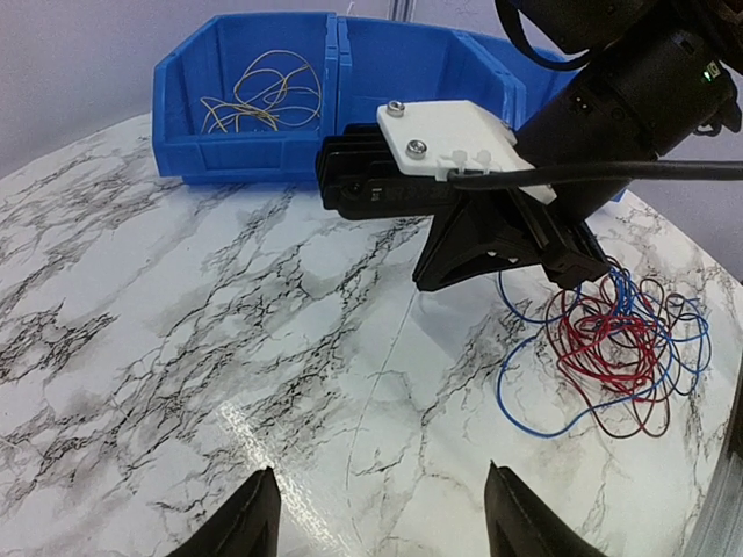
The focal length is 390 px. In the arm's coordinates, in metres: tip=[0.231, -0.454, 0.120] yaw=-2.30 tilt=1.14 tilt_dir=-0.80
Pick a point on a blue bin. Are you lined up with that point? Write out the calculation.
Blue bin: at (204, 66)
Going straight down, the gripper lands at: (352, 526)
Gap right in the image ≈ -0.180 m
Gap up in the image ≈ 0.381 m
Image right, in the arm's axes = (cos(yaw), sin(yaw)) = (cos(-2.30), sin(-2.30)) = (-0.666, -0.746)
Image up, in the arm's axes = (-sin(yaw), cos(yaw)) = (0.746, -0.666)
Move = gap right × image right + gap up × image up = -0.180 × (-0.666, -0.746) + 0.381 × (0.746, -0.666) = (0.404, -0.119) m
Goal = tip + move = (0.231, -0.454) + (0.404, -0.119) = (0.635, -0.573) m
Length of the move = √(0.404² + (-0.119)²) = 0.421 m
Lined up (within 0.02 m)? 0.421 ≥ 0.02, so no
